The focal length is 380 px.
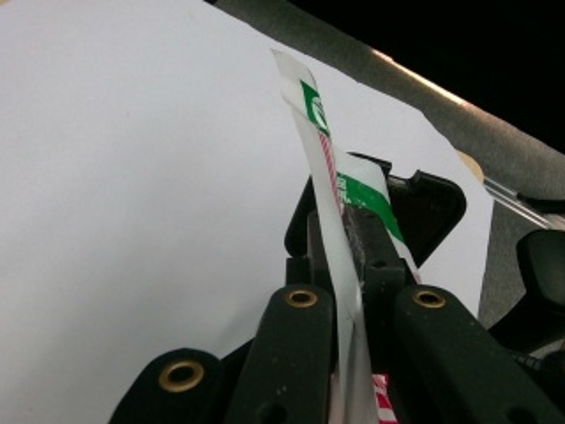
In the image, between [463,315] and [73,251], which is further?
[73,251]

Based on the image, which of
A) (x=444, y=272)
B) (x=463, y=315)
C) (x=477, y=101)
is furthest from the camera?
(x=477, y=101)

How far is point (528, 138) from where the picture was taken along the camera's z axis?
4.888ft

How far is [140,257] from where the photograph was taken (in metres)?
0.282

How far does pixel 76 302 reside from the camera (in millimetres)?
259

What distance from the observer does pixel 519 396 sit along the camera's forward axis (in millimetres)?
47

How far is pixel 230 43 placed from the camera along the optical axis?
1.349 feet

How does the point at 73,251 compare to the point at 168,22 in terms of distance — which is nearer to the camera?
the point at 73,251

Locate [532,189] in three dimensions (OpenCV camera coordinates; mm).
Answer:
(923, -82, 1352)

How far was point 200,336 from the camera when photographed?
10.43 inches

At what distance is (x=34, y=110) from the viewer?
32.1cm

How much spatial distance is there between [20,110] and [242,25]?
23.6 centimetres

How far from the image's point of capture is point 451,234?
0.354 m

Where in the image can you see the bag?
[322,166]

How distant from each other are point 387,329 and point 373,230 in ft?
0.092

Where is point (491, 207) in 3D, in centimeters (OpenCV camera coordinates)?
(21.6, -0.5, 38.1)

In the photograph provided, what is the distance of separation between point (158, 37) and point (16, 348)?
30.0cm

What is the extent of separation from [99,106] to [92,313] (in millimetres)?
177
